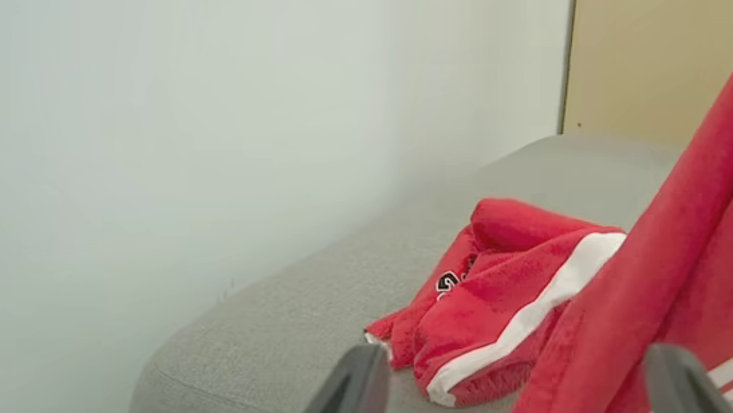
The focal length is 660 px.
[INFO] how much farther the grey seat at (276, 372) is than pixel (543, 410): 21 cm
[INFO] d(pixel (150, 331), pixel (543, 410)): 67 cm
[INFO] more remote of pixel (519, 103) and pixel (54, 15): Pixel (519, 103)
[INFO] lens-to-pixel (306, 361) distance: 53 cm
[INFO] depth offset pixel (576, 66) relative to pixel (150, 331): 104 cm
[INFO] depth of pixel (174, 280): 90 cm
